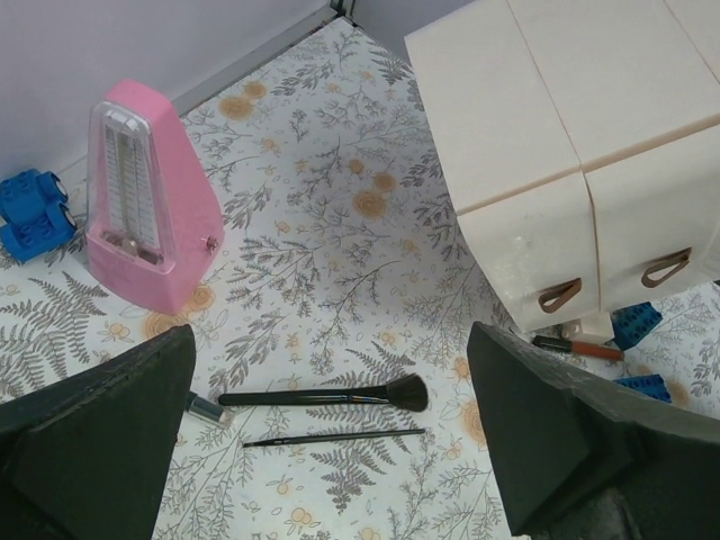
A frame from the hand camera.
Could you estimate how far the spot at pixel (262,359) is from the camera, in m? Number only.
0.446

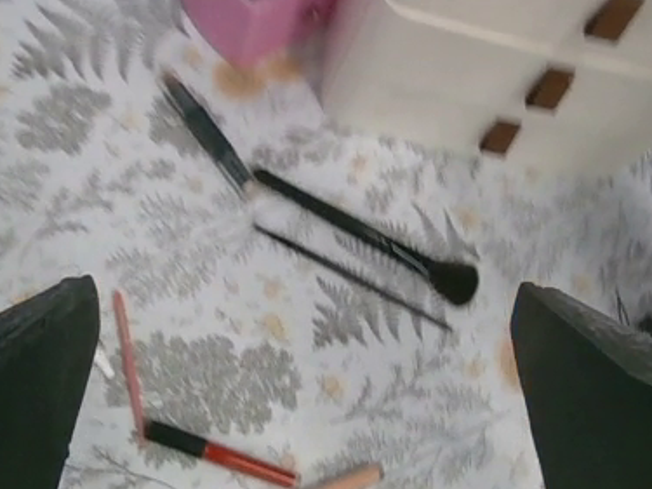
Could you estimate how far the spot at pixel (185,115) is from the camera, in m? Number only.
0.564

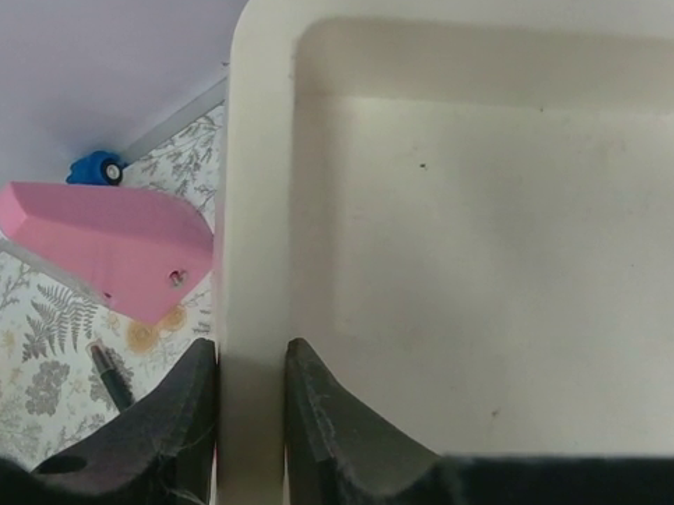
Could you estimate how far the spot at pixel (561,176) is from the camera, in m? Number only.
0.191

